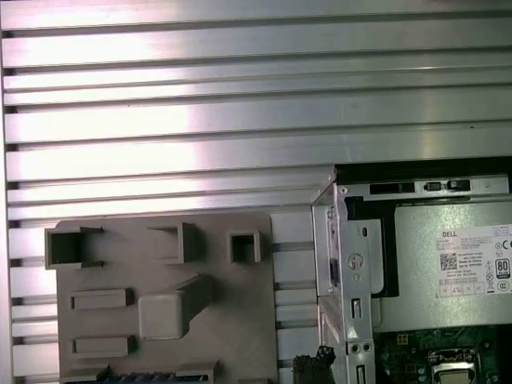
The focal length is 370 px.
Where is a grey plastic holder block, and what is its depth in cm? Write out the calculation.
Position in the image: (177, 242)
Opposite edges: (153, 247), (201, 240)
Span in pixels = √((201 − 153)² + (247 − 240)²) = 49 px
Real span ≈ 4.8 cm
Depth = focal length × real span / span in pixels = 370 × 4.8 / 49 = 36.2 cm
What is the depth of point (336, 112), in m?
0.387
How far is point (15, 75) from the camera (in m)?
0.382
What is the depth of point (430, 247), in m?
0.225
